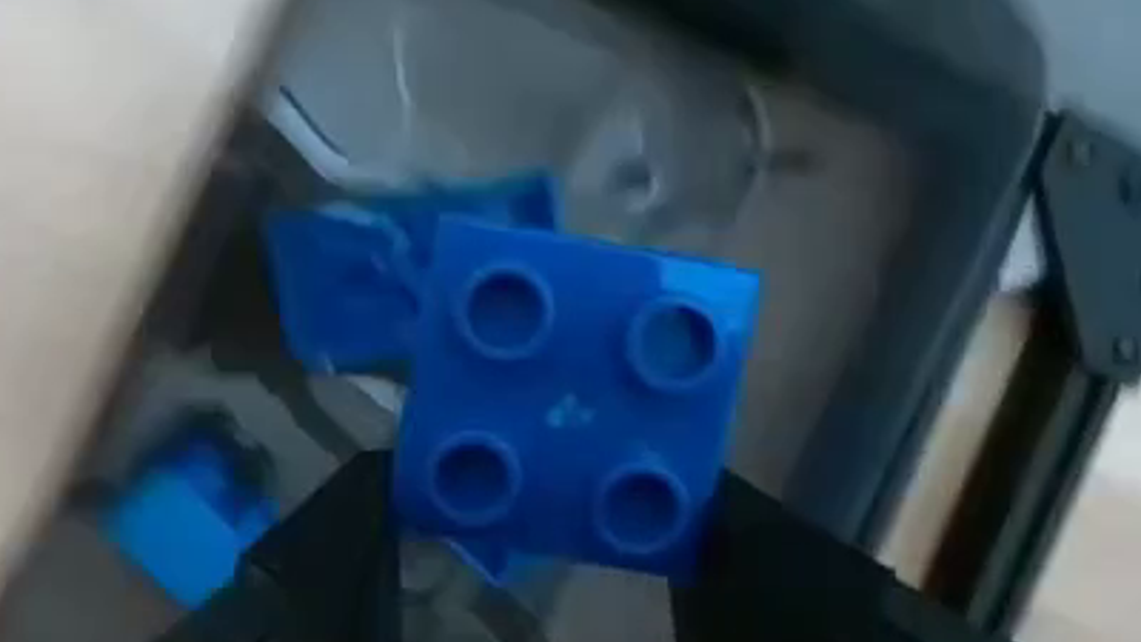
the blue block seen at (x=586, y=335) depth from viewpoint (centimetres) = 8.8
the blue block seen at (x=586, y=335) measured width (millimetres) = 30
